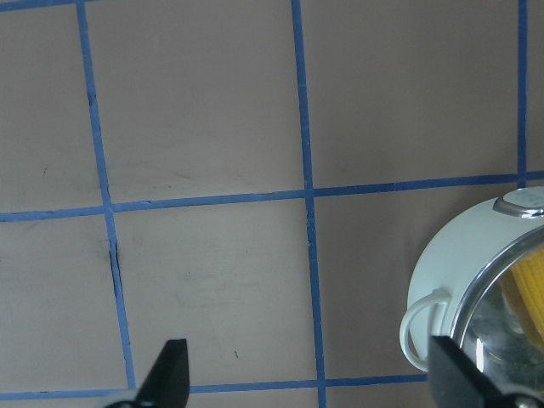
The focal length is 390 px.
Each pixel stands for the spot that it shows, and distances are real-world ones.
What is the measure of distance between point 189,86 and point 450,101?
11.57 inches

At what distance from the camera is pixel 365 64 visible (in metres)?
0.435

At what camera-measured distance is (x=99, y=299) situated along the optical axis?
1.600 feet

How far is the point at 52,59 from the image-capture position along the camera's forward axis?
0.449m

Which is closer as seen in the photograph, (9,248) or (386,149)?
(386,149)

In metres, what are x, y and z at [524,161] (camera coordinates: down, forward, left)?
(-0.048, 0.442, -0.280)

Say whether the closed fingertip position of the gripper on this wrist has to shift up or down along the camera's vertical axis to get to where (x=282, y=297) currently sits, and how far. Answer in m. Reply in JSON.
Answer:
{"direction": "down", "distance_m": 0.055}

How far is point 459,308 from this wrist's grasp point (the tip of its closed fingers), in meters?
0.223

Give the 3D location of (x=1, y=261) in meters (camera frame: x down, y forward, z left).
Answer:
(0.072, 0.486, 0.341)

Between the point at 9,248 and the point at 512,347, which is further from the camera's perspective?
the point at 9,248

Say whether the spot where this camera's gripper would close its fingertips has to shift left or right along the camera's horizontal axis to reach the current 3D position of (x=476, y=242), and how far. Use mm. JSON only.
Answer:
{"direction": "right", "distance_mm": 170}

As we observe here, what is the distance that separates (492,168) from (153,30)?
41.3 cm

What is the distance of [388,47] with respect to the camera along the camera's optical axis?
0.431 meters

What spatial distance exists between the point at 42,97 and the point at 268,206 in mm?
291

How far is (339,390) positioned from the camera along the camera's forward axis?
0.489 m

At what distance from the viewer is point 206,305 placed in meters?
0.482

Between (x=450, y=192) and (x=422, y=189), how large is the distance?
3.1 cm

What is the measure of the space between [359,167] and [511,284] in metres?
0.198

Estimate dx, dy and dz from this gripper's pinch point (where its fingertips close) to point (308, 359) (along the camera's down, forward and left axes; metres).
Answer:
(0.134, 0.325, -0.028)

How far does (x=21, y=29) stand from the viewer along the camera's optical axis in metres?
0.446

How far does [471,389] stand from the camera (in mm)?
113

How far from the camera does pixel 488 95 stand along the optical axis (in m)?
0.434

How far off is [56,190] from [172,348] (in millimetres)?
409

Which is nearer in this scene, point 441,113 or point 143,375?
point 441,113

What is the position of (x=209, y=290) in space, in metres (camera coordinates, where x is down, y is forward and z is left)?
(0.106, 0.480, 0.081)
